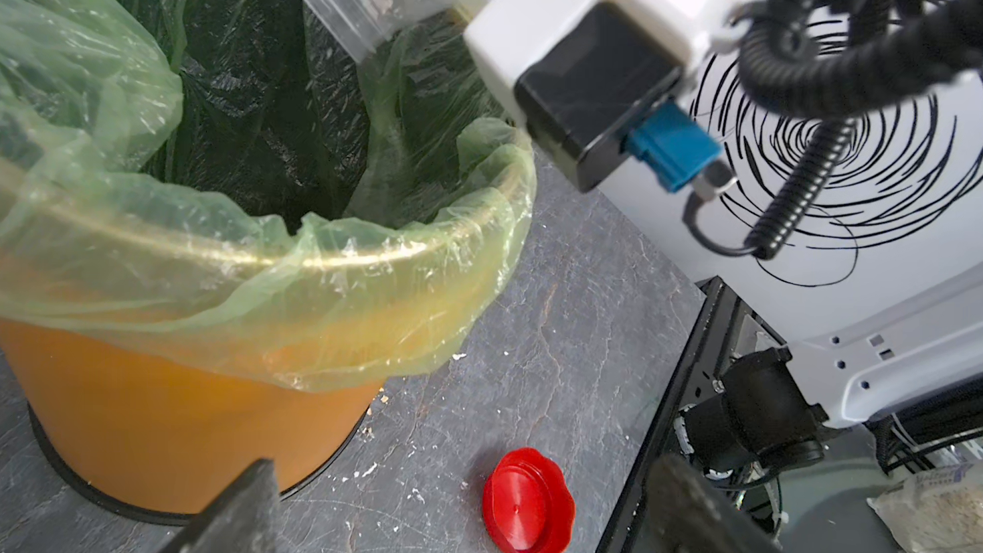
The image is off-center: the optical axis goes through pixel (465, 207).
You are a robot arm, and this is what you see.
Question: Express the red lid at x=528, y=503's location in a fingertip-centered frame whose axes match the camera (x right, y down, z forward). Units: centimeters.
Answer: (5.3, 17.1, 27.5)

